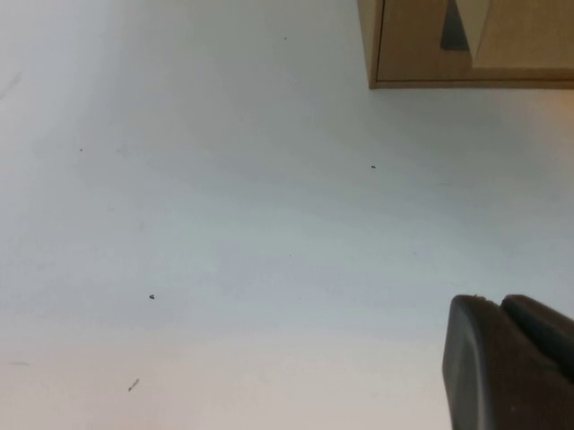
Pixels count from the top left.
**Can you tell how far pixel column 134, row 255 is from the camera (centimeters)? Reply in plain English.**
Estimated at 30.5 cm.

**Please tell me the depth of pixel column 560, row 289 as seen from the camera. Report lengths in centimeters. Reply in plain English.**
28.8 cm or so.

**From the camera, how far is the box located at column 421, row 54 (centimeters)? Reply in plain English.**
The depth is 42.0 cm.

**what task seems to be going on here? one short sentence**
It's not clear from this photo, as nothing is visibly being held or moved.

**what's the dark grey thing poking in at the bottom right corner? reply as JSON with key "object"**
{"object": "gripper fingers"}

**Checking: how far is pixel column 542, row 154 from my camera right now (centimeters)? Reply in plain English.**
That's 37.4 cm.

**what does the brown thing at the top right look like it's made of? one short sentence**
It looks like wood or cardboard, but it's hard to tell which.

